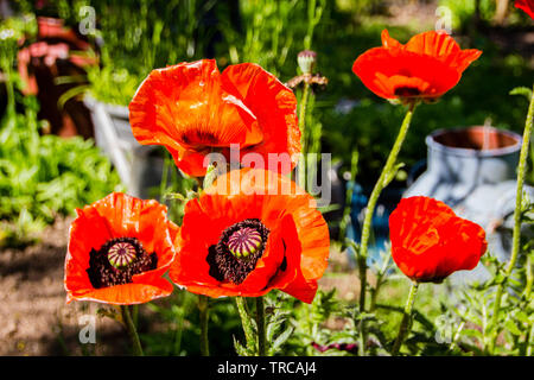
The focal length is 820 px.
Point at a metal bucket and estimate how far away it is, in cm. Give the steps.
Pixel: (125, 149)
Edges: (89, 96), (152, 196)
Apparent span = √((152 - 89)² + (196 - 96)²) = 118 px
True span ≈ 23.4 cm
Distance from the camera = focal length × true span / apparent span = 820 × 23.4 / 118 = 162.6 cm
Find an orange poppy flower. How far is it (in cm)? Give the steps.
Pixel: (215, 113)
Edges: (129, 107), (296, 118)
Apparent span = √((296 - 129)² + (118 - 107)²) = 167 px
True span ≈ 12.1 cm
Distance from the camera = focal length × true span / apparent span = 820 × 12.1 / 167 = 59.4 cm
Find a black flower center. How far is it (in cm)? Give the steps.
Pixel: (119, 263)
Edges: (87, 272), (154, 253)
Apparent span = √((154 - 87)² + (272 - 253)²) = 70 px
True span ≈ 5.3 cm
Distance from the camera = focal length × true span / apparent span = 820 × 5.3 / 70 = 62.1 cm
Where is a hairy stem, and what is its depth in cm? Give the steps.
Pixel: (375, 198)
Edges: (361, 310), (413, 103)
Apparent span = √((413 - 361)² + (310 - 103)²) = 213 px
True span ≈ 17.7 cm
Distance from the camera = focal length × true span / apparent span = 820 × 17.7 / 213 = 68.1 cm
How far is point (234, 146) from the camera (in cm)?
60.3
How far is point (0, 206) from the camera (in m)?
1.655
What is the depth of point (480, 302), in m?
0.867
